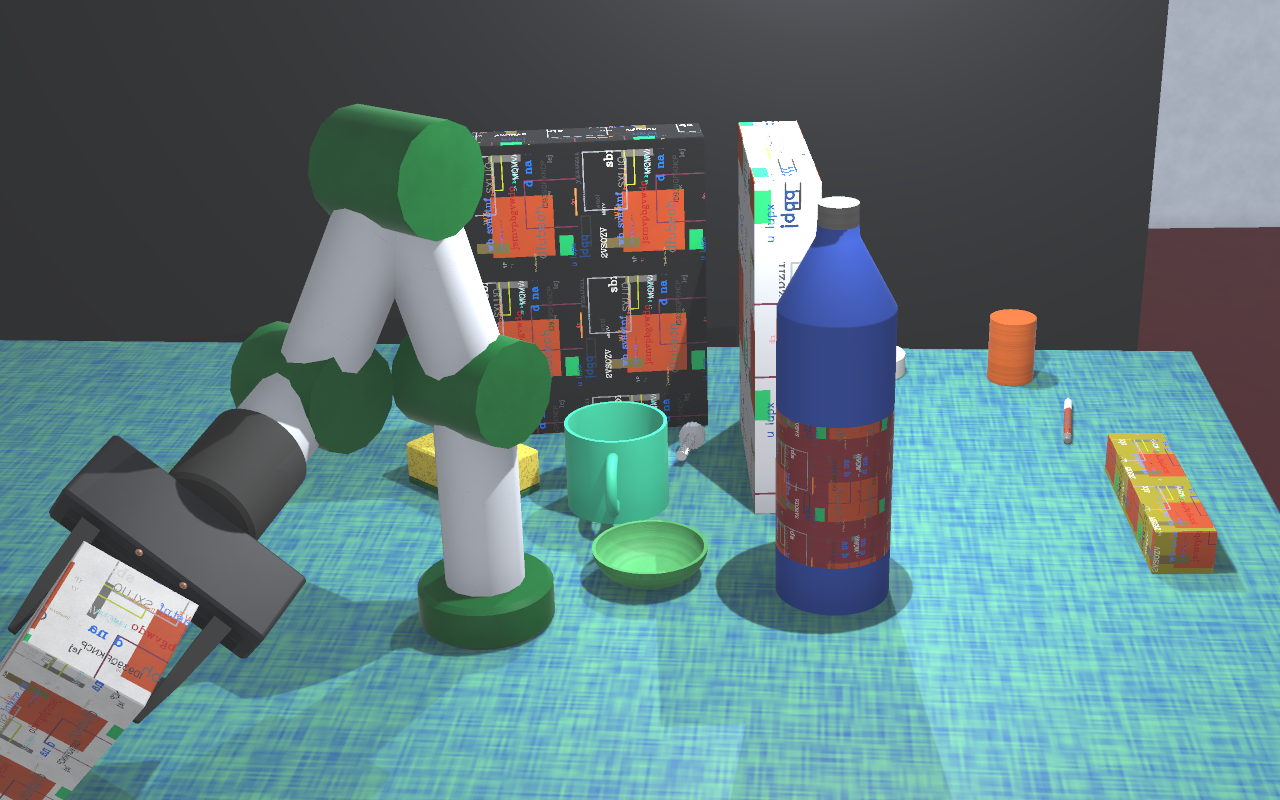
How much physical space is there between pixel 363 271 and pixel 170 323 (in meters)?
1.20

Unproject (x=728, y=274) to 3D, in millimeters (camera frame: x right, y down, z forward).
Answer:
(111, -158, 2144)

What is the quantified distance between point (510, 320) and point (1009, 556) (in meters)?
0.51

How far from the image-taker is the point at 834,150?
6.790 ft

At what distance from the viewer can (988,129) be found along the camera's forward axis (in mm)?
2041

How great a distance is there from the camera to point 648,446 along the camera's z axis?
4.678ft

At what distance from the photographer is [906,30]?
200.5 centimetres

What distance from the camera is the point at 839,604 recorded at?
128.8cm

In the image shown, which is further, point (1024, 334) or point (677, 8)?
point (677, 8)

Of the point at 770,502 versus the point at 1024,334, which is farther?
the point at 1024,334

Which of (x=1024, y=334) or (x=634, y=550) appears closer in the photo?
(x=634, y=550)

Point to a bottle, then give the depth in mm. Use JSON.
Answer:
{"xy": [835, 422], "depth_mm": 1230}

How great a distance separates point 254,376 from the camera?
3.923 ft

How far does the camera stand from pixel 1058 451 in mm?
1553

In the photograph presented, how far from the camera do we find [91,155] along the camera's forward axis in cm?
216.7

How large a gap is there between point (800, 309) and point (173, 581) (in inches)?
18.39

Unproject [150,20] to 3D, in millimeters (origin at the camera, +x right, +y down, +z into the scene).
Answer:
(-600, -465, 2091)

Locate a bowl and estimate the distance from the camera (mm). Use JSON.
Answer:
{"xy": [650, 553], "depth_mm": 1381}

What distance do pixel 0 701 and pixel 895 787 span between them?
21.43 inches
